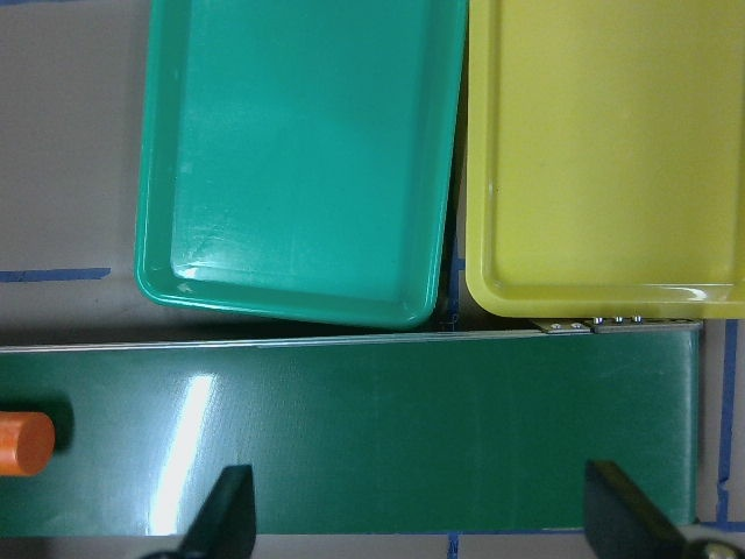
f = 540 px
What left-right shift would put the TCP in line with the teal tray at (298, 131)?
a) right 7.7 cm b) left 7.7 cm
b

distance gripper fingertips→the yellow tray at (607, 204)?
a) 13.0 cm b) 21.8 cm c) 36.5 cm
c

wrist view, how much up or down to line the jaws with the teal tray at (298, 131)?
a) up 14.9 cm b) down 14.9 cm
a

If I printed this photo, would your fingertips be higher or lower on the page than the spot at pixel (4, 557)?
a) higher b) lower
a

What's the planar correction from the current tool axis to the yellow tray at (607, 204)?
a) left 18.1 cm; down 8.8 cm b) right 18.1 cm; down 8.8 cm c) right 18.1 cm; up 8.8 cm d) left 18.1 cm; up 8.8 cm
c

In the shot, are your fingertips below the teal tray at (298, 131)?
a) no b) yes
b

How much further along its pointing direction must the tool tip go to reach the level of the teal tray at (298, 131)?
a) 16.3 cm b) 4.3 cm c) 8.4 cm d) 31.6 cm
d

